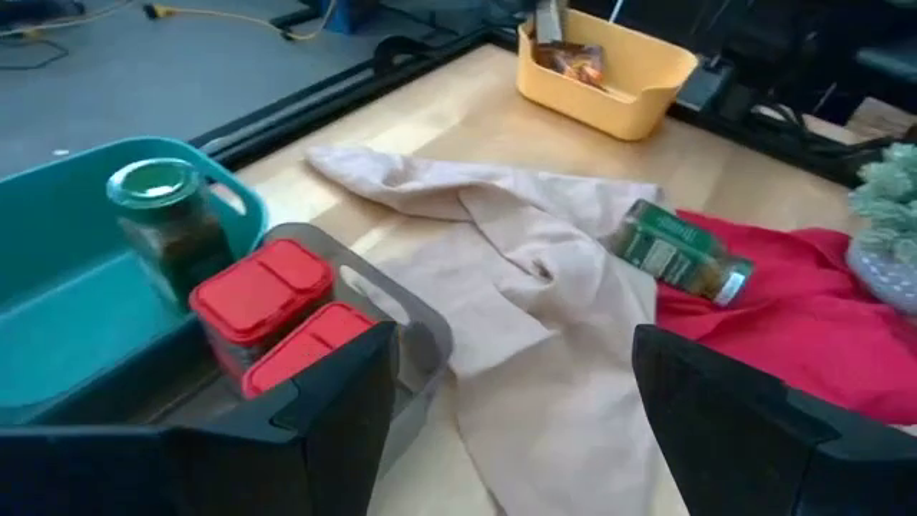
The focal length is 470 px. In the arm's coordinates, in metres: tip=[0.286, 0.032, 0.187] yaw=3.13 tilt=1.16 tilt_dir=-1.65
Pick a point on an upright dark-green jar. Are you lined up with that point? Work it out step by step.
Upright dark-green jar: at (162, 217)
Where the gripper would land if it went straight down: below the picture
Gap right in the picture ≈ -0.165 m
Gap up in the picture ≈ 0.133 m
Picture right, in the arm's axes = (cos(yaw), sin(yaw)) = (cos(3.13), sin(3.13)) = (-1.000, 0.012)
Picture up, in the arm's axes = (-sin(yaw), cos(yaw)) = (-0.012, -1.000)
Move = gap right × picture right + gap up × picture up = -0.165 × (-1.000, 0.012) + 0.133 × (-0.012, -1.000) = (0.163, -0.135) m
Target = tip + move = (0.286, 0.032) + (0.163, -0.135) = (0.449, -0.103) m
Length of the move = √(0.163² + (-0.135)²) = 0.212 m
Lined up (within 0.02 m)? 0.212 ≥ 0.02, so no
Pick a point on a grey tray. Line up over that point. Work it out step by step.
Grey tray: at (416, 323)
Where the gripper would land if it went straight down: below the picture
Gap right in the picture ≈ -0.020 m
Gap up in the picture ≈ 0.098 m
Picture right, in the arm's axes = (cos(yaw), sin(yaw)) = (cos(3.13), sin(3.13)) = (-1.000, 0.012)
Picture up, in the arm's axes = (-sin(yaw), cos(yaw)) = (-0.012, -1.000)
Move = gap right × picture right + gap up × picture up = -0.020 × (-1.000, 0.012) + 0.098 × (-0.012, -1.000) = (0.019, -0.098) m
Target = tip + move = (0.286, 0.032) + (0.019, -0.098) = (0.305, -0.066) m
Length of the move = √(0.019² + (-0.098)²) = 0.100 m
Lined up to begin with (within 0.02 m)? 0.100 ≥ 0.02, so no
